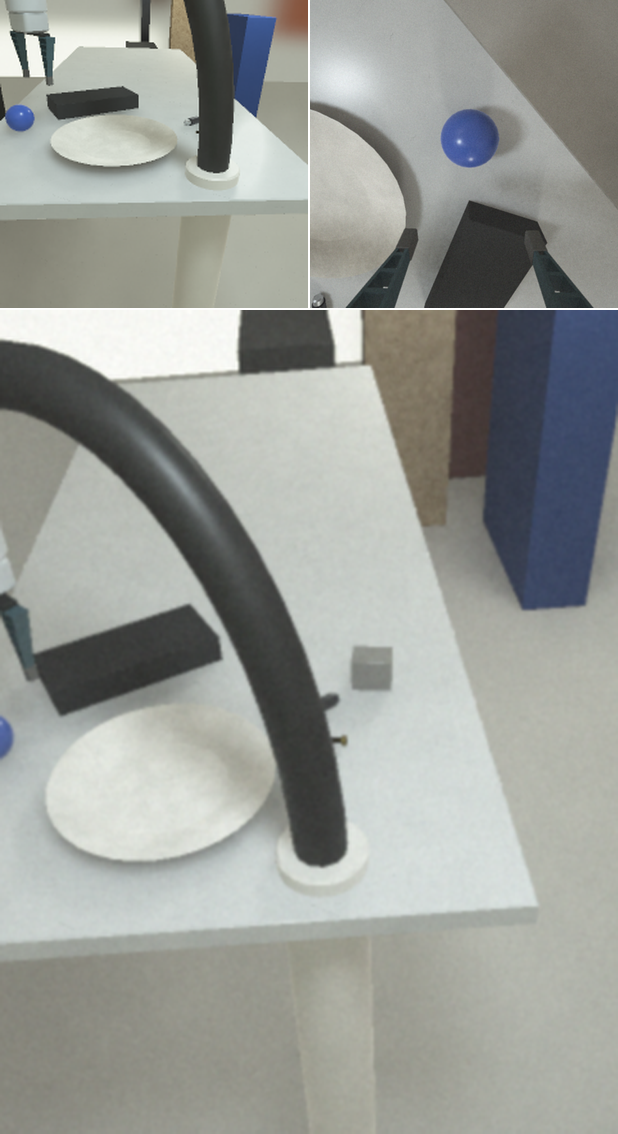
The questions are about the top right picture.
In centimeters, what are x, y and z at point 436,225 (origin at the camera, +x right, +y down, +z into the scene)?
(-3.7, 9.7, 26.3)

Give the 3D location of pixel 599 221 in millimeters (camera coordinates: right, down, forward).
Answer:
(181, 90, 252)

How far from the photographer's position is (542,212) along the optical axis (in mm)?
250

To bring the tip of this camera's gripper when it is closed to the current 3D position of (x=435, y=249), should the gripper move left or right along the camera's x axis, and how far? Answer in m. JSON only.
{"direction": "left", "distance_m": 0.046}

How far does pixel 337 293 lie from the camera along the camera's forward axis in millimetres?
321

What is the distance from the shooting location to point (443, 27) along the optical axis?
180mm

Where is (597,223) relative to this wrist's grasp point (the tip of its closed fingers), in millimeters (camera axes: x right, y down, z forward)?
(173, 33, 112)

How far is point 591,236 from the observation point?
0.26m

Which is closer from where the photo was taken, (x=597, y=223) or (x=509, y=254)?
(x=509, y=254)

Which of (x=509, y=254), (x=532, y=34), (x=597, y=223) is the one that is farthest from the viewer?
(x=532, y=34)

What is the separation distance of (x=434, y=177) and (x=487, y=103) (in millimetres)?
109

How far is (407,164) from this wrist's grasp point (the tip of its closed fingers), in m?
0.12

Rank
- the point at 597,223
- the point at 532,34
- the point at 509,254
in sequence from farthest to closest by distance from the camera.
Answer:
the point at 532,34 > the point at 597,223 > the point at 509,254

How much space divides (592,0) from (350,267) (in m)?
1.32

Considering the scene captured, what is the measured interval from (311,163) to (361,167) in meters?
0.06

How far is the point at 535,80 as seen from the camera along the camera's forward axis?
1023mm

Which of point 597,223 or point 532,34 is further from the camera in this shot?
point 532,34

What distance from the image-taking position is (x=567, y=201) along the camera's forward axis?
0.24 metres

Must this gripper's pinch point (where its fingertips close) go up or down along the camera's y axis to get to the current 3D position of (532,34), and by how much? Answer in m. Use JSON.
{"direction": "up", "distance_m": 0.653}

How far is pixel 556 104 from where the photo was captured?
106.5cm

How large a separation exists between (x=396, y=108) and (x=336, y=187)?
0.13 metres

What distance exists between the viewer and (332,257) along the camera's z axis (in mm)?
275

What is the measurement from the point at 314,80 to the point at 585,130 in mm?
1257

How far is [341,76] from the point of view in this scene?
0.651ft

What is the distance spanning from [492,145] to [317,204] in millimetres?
242

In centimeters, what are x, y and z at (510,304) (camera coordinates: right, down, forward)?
(7.8, 25.0, 31.8)
